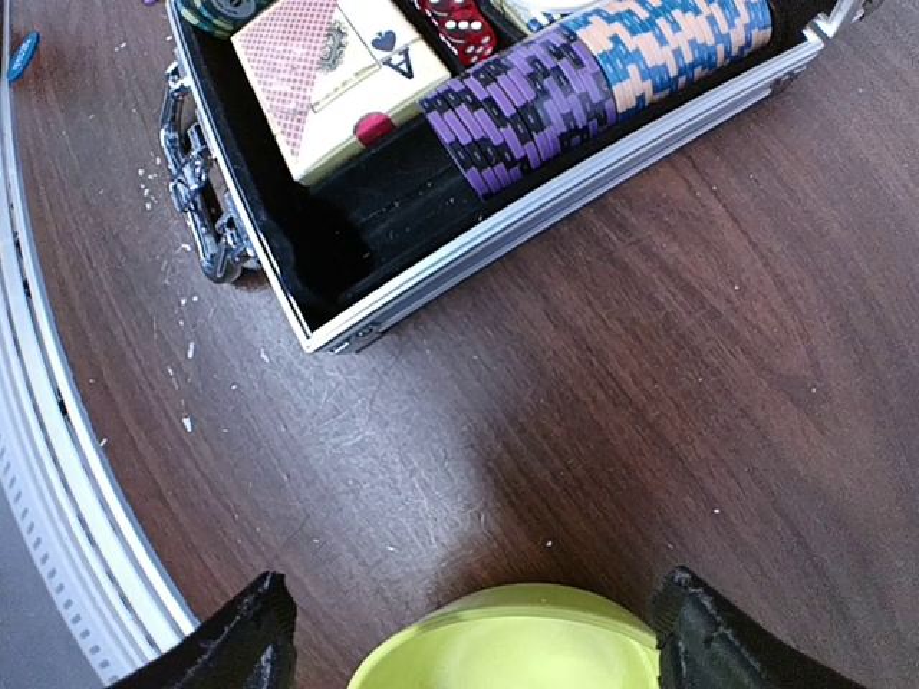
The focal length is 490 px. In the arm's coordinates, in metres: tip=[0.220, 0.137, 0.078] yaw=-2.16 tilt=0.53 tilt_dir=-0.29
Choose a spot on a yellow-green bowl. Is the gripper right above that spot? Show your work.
Yellow-green bowl: pixel (524, 635)
Spot straight below the gripper: (509, 515)
Error right in the image: about 0.006 m
Error up in the image: about -0.047 m
Image right, in the arm's axes = (cos(yaw), sin(yaw)) = (cos(-2.16), sin(-2.16)) = (-0.556, -0.831)
Image up, in the arm's axes = (-sin(yaw), cos(yaw)) = (0.831, -0.556)
Move = error right * image right + error up * image up = 0.006 * (-0.556, -0.831) + (-0.047) * (0.831, -0.556) = (-0.042, 0.021) m
Goal = tip + move = (0.220, 0.137) + (-0.042, 0.021) = (0.178, 0.158) m
Length of the move = sqrt((-0.042)^2 + 0.021^2) = 0.047 m
Lined up (within 0.02 m)? 0.047 >= 0.02, so no
